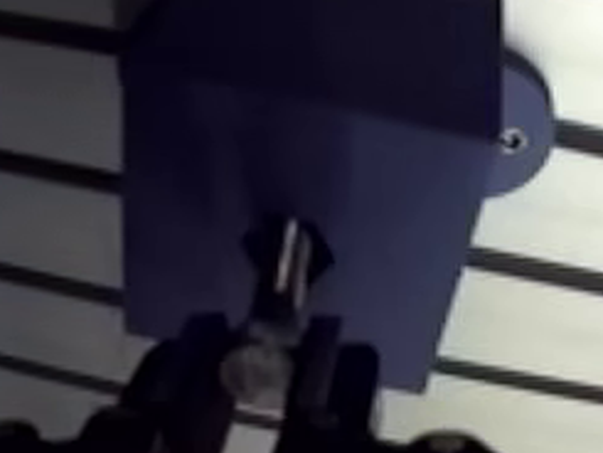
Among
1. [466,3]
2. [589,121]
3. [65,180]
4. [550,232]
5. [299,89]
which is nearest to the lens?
[299,89]

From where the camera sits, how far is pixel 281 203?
194 mm

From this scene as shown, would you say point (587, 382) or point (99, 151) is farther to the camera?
point (587, 382)

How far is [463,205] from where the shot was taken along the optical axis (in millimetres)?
185

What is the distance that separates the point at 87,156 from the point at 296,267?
11.8 cm

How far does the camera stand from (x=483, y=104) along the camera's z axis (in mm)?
185

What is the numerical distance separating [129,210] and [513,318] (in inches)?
5.67

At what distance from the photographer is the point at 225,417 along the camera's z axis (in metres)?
0.170

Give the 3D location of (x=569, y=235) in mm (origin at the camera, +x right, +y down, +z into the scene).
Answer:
(79, 2, 271)

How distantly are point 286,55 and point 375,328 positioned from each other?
64mm

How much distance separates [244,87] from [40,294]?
179mm

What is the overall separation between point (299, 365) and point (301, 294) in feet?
0.113

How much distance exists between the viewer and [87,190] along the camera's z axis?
29.6 centimetres

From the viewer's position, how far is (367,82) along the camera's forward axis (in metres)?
0.186

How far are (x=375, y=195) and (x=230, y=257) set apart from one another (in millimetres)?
37

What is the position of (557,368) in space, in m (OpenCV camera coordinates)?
(0.086, 0.048, 0.307)

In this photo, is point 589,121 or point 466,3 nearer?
point 466,3

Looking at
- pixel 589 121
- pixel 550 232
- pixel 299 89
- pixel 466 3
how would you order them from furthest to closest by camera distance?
pixel 550 232 → pixel 589 121 → pixel 466 3 → pixel 299 89

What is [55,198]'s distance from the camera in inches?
11.80

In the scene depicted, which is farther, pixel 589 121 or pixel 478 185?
pixel 589 121

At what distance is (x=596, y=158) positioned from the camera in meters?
0.254

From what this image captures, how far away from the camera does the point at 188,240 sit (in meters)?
0.206

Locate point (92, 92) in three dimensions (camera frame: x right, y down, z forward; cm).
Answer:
(-6.2, -3.9, 27.1)
